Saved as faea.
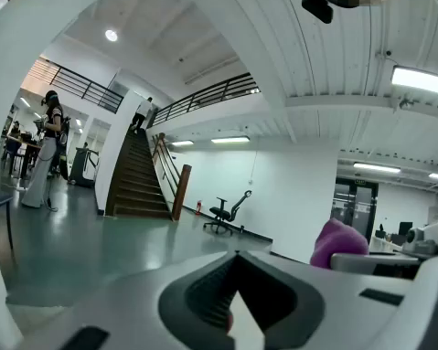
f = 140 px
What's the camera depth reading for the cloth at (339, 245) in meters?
0.12
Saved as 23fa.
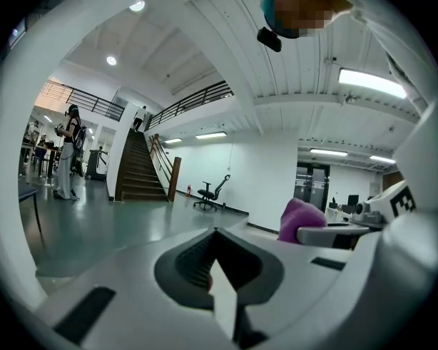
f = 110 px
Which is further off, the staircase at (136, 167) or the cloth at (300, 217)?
staircase
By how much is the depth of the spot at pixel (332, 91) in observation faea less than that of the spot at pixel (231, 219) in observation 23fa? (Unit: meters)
0.90
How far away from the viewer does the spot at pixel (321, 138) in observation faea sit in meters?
2.55
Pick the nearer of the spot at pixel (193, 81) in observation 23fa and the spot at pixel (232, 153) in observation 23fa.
spot at pixel (232, 153) in observation 23fa
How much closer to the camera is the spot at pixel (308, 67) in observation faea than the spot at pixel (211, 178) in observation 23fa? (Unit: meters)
2.41
